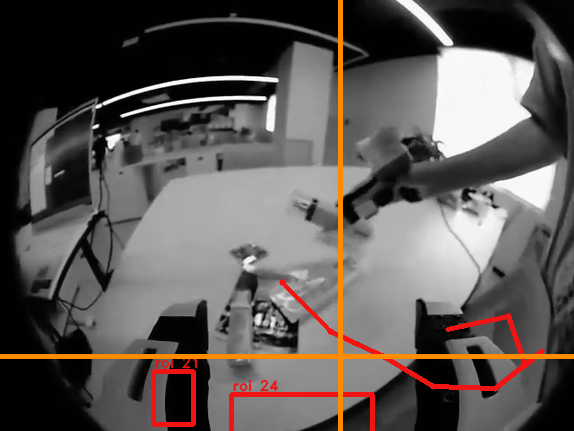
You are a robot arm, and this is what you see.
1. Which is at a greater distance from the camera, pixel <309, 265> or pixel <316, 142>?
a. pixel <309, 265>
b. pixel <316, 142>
b
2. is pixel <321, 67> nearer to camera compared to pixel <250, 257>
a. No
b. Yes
a
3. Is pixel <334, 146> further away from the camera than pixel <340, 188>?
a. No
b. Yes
b
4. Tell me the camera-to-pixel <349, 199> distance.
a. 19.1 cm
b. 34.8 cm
b
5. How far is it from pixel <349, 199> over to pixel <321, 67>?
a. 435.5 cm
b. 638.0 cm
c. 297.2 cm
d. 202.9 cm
c
